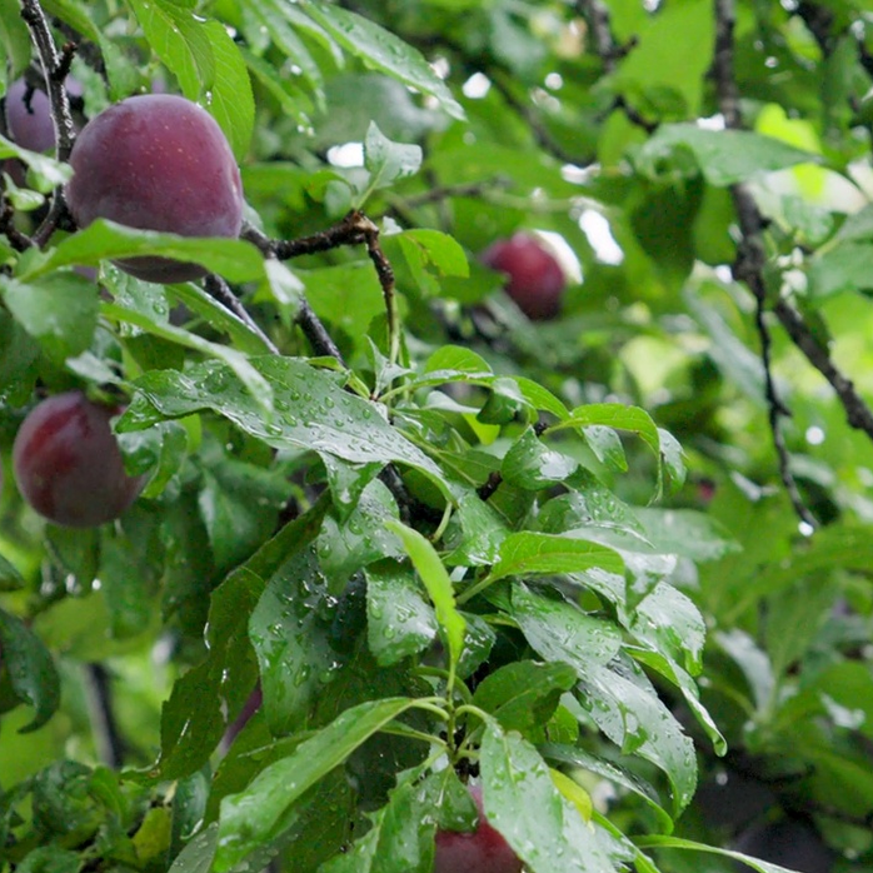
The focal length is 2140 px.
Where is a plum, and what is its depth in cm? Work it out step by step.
Pixel: (158, 176)
Opposite edges: (94, 118), (238, 235)
Apparent size = sqrt((238 - 94)**2 + (235 - 118)**2) = 186 px
Real size ~ 4.4 cm
Distance from the camera = focal length * real size / apparent size = 2140 * 4.4 / 186 = 50.6 cm
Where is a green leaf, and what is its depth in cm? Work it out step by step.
Pixel: (290, 415)
Opposite edges: (134, 383), (438, 467)
Apparent size = sqrt((438 - 134)**2 + (467 - 383)**2) = 315 px
Real size ~ 7.4 cm
Distance from the camera = focal length * real size / apparent size = 2140 * 7.4 / 315 = 50.3 cm
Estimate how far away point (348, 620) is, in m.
0.519
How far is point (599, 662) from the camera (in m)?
0.498
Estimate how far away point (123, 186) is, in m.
0.506
